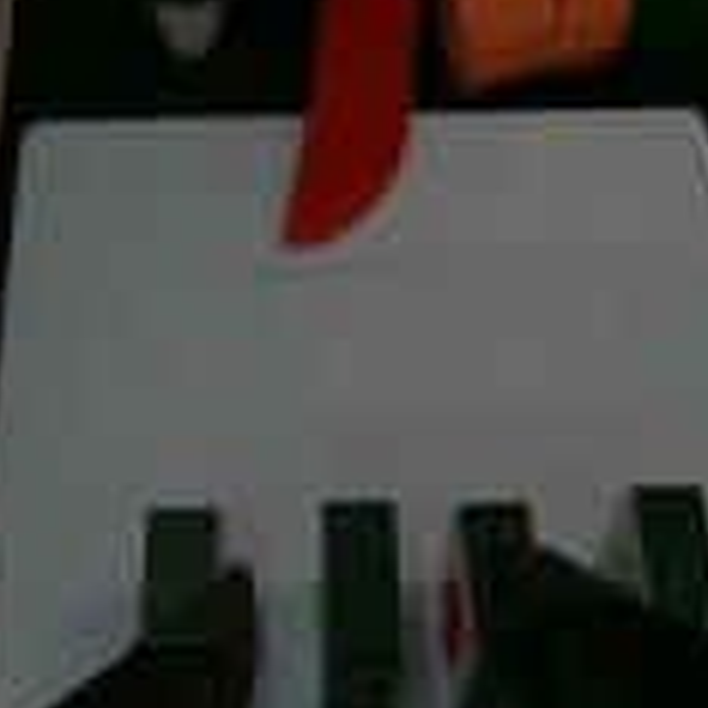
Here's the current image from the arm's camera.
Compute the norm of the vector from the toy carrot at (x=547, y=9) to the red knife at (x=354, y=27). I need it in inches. 2.8 inches.
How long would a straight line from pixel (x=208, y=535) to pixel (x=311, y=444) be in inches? 2.4 inches.
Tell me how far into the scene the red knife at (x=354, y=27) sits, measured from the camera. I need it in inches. 14.2 inches.
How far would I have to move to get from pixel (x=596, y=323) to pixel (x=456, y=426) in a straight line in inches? 2.3 inches.
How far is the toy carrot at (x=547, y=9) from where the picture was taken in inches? 13.6 inches.
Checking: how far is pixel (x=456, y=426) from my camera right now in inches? 11.5 inches.
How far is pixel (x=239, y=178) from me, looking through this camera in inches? 13.0 inches.
